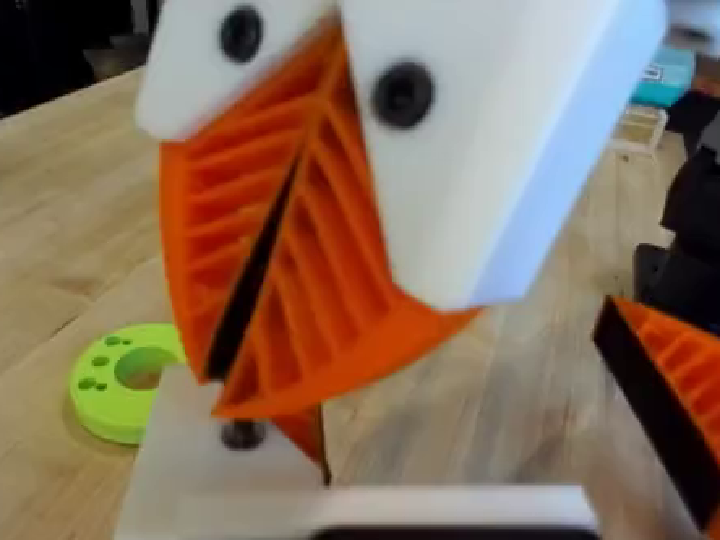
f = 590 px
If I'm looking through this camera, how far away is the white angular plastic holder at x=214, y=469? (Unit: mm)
approximately 99 millimetres
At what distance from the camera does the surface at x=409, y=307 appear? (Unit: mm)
approximately 112 millimetres
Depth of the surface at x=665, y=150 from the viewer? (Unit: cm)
approximately 83.2 centimetres
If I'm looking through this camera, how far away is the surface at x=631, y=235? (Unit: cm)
approximately 61.9 centimetres
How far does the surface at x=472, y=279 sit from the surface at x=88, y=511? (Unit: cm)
approximately 28.0 centimetres
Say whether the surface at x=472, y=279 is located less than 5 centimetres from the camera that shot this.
no
